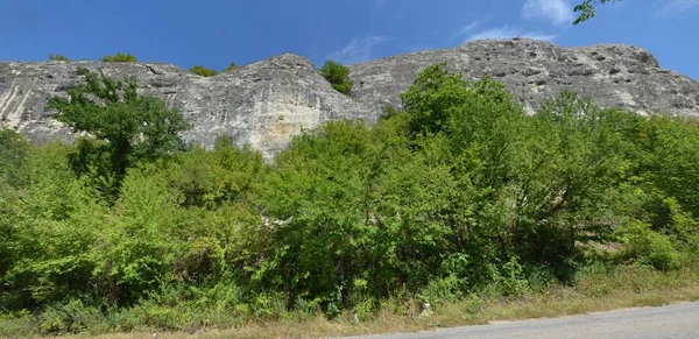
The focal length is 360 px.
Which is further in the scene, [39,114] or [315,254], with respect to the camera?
[39,114]

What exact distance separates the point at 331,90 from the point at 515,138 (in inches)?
997

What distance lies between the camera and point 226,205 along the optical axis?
1098 cm

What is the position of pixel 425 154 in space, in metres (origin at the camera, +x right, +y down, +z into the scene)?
(2.45, -0.49, 11.45)

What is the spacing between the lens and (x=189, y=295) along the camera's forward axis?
9719 millimetres

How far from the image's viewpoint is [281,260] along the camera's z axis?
9.78 metres

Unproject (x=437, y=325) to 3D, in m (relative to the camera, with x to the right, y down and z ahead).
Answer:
(1.77, 3.14, 7.18)

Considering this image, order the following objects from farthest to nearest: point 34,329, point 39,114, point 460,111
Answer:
point 39,114, point 460,111, point 34,329

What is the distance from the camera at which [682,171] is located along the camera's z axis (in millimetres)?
12742

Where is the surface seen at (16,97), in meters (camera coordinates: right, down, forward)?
(-29.76, -6.46, 31.98)

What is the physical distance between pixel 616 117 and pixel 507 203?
8.73 m

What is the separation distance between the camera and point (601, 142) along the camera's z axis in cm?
1025

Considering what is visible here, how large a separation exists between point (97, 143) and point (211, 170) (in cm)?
1007

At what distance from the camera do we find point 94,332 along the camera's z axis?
28.9 feet

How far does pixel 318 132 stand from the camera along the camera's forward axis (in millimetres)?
24297

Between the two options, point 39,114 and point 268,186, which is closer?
point 268,186

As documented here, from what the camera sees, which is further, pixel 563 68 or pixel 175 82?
pixel 563 68

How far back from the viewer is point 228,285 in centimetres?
959

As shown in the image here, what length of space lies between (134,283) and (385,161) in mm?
7905

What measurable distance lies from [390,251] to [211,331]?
4.64 m

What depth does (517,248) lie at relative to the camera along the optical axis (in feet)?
36.0

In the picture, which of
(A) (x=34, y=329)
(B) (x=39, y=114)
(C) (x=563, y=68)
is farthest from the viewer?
(C) (x=563, y=68)

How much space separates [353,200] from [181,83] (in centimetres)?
3236
